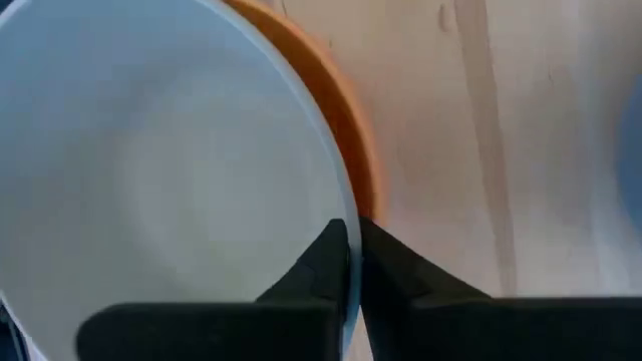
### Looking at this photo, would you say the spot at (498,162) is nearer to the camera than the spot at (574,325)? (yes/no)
no

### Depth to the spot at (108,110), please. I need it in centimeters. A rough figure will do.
14

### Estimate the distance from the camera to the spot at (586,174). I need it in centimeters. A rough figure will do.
15

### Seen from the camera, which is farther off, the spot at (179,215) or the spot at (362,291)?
spot at (179,215)

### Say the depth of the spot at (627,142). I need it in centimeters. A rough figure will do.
15

